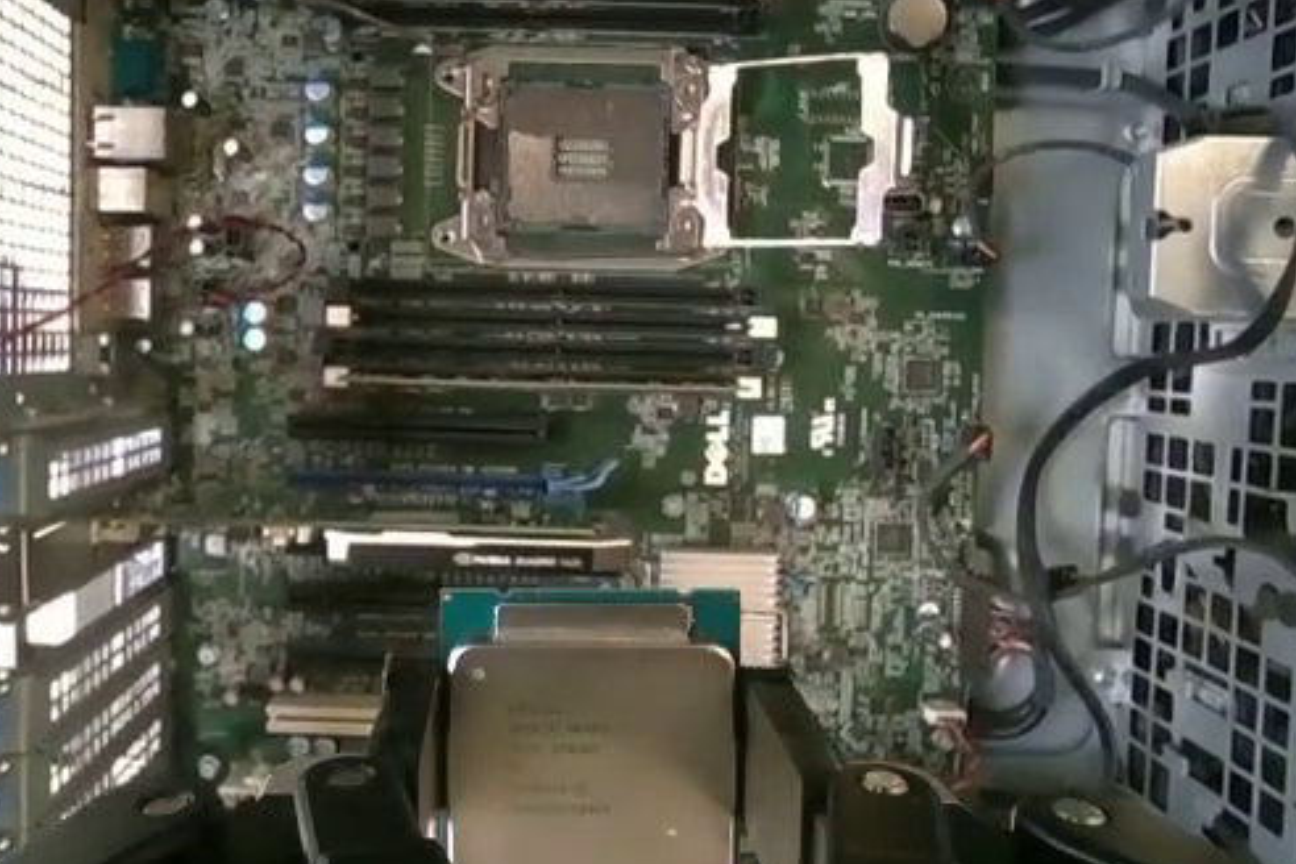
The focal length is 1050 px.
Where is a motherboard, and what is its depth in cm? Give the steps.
Position in the image: (570, 267)
Edges: (149, 345), (981, 337)
Size in the image = sqrt((981 - 149)^2 + (345 - 337)^2) = 832 px
Real size: about 29.2 cm
Distance = focal length * real size / size in the image = 1050 * 29.2 / 832 = 36.9 cm
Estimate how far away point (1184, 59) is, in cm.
35.6
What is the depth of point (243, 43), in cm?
36.1
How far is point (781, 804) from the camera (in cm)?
12.7
